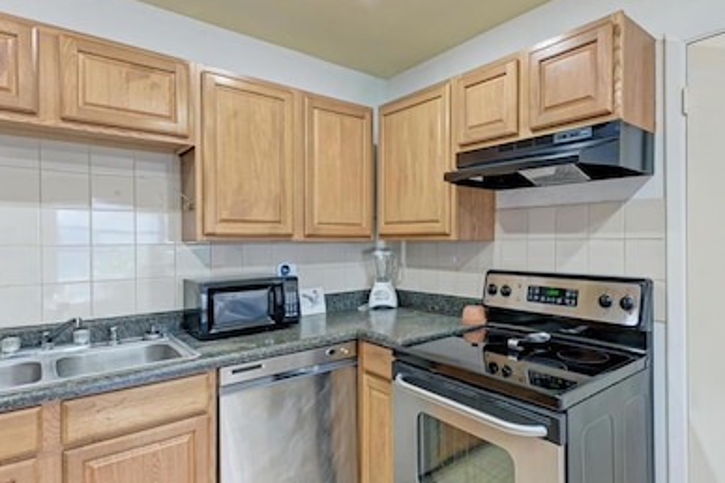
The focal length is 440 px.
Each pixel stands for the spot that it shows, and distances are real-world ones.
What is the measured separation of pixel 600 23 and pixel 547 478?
1.53 meters

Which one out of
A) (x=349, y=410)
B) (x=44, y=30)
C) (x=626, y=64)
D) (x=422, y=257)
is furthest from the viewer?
(x=422, y=257)

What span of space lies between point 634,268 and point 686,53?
840 mm

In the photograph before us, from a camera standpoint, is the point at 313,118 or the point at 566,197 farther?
the point at 313,118

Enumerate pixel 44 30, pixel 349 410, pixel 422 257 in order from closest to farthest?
1. pixel 44 30
2. pixel 349 410
3. pixel 422 257

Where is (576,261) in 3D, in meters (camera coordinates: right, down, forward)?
(0.98, 0.09, 1.87)

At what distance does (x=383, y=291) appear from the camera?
111 inches

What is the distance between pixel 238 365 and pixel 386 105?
5.15 feet

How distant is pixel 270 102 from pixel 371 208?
808mm

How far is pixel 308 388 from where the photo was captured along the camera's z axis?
2.05 m

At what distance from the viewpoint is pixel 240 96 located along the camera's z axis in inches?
87.6

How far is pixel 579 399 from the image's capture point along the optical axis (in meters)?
1.22

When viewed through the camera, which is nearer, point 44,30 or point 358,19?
point 44,30

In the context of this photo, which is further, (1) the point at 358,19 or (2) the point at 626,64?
(1) the point at 358,19

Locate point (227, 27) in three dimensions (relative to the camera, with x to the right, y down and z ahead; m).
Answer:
(-0.68, -1.14, 2.47)

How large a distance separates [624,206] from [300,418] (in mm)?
1668

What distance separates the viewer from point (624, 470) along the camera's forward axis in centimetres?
140

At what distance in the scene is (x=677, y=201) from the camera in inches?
59.3

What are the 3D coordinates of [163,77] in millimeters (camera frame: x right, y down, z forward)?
(-820, -707, 2050)

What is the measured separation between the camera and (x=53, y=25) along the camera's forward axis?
78.9 inches

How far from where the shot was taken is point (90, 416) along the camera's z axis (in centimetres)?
164

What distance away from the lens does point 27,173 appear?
2.06 m

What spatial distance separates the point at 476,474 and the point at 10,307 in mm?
1950
